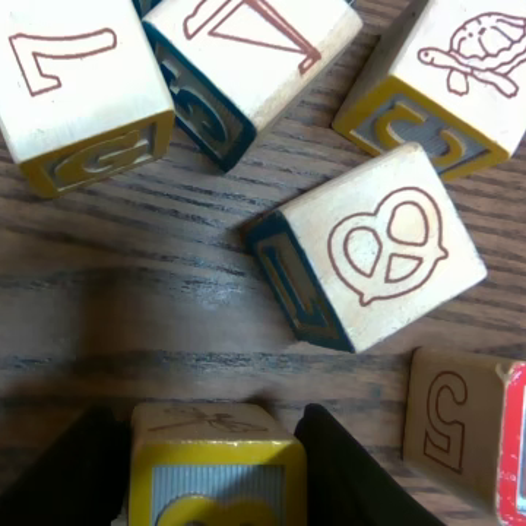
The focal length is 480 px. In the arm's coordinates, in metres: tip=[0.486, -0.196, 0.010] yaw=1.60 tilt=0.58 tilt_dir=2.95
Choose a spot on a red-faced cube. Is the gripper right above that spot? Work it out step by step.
Red-faced cube: pixel (525, 433)
Spot straight below the gripper: (189, 431)
Error right in the image ≈ 0.059 m
Error up in the image ≈ 0.002 m
Image right, in the arm's axes = (cos(yaw), sin(yaw)) = (cos(1.60), sin(1.60)) = (-0.029, 1.000)
Image up, in the arm's axes = (-sin(yaw), cos(yaw)) = (-1.000, -0.029)
Move = error right × image right + error up × image up = 0.059 × (-0.029, 1.000) + 0.002 × (-1.000, -0.029) = (-0.004, 0.059) m
New position = tip + move = (0.486, -0.196) + (-0.004, 0.059) = (0.482, -0.137) m
Distance to move = √((-0.004)² + 0.059²) = 0.059 m
Lined up (within 0.02 m)? 0.059 ≥ 0.02, so no
